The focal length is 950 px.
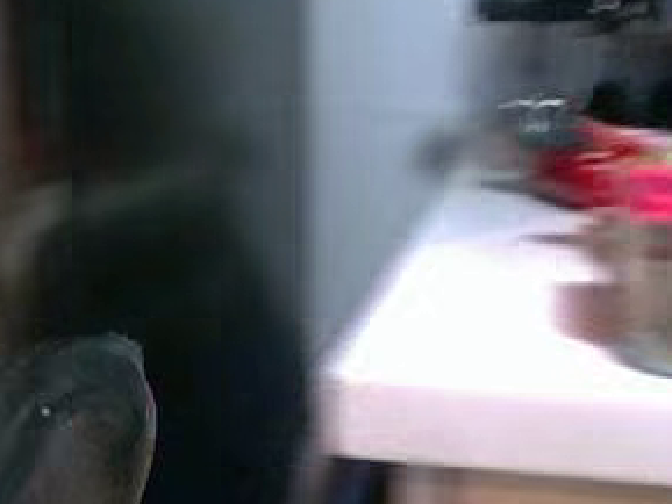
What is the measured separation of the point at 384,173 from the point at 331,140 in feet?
0.197

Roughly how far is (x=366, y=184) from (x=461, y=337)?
517 millimetres

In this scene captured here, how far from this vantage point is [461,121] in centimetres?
89.4

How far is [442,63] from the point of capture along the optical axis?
2.900ft

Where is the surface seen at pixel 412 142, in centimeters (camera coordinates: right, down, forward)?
(7.3, -10.2, 90.6)

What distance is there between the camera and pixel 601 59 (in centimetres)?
76.6

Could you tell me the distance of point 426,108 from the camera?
896mm

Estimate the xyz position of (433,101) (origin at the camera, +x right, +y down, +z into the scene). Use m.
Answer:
(0.092, -0.140, 0.892)

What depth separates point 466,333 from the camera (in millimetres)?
424

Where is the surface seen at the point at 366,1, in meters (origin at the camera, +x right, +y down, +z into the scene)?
(0.029, -0.231, 0.891)

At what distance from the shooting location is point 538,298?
1.502ft

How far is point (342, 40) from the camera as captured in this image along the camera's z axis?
901 millimetres

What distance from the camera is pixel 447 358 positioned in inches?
15.72

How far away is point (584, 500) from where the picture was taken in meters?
0.356
